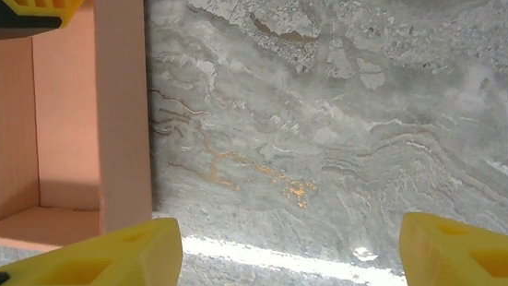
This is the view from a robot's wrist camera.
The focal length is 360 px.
Prompt: Distance from the end of the fingers to the box at (70,182), please.
(A) 8 in
(B) 4 in
(C) 16 in
Response: (A)

